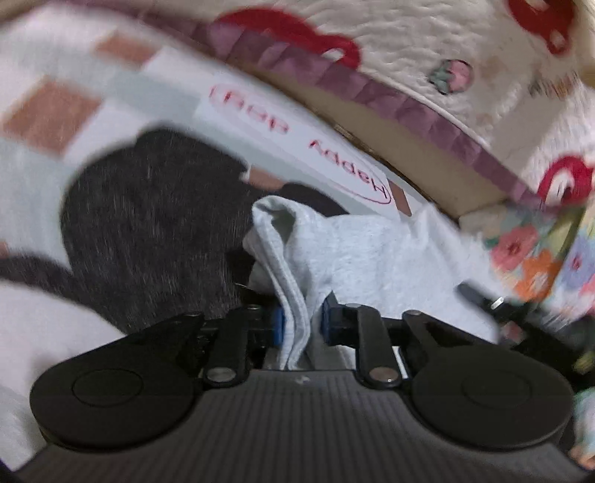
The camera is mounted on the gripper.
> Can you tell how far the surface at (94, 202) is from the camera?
13.0 centimeters
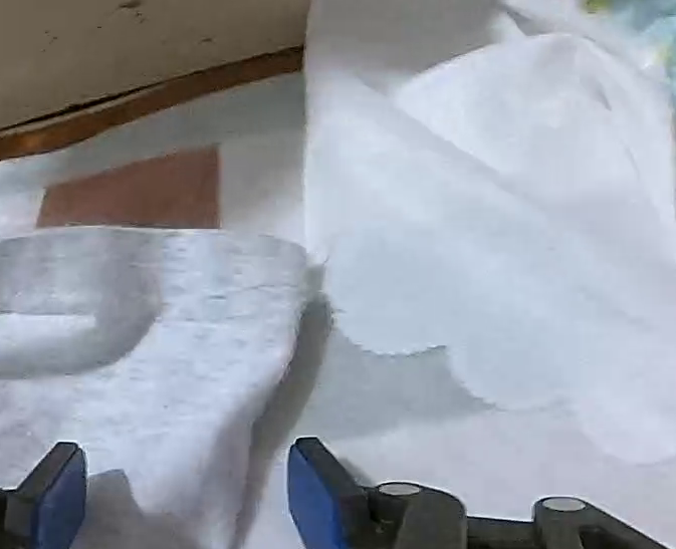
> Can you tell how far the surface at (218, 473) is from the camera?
14.2 centimeters
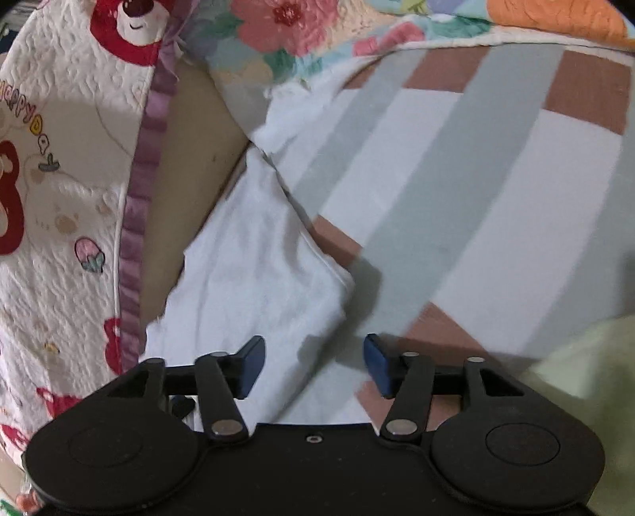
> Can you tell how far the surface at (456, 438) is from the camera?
5.0 centimeters
